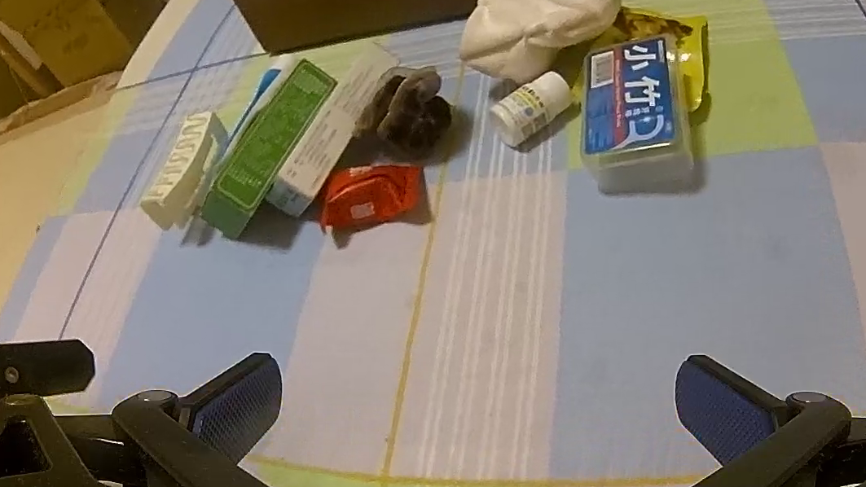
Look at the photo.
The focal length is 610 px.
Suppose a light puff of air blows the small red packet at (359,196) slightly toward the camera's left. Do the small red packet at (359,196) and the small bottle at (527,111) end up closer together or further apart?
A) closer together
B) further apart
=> B
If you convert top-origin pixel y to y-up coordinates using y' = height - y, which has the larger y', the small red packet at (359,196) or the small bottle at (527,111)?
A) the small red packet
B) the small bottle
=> B
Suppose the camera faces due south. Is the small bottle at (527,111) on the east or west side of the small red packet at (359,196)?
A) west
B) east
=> A
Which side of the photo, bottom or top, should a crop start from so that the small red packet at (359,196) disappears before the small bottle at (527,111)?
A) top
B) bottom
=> B
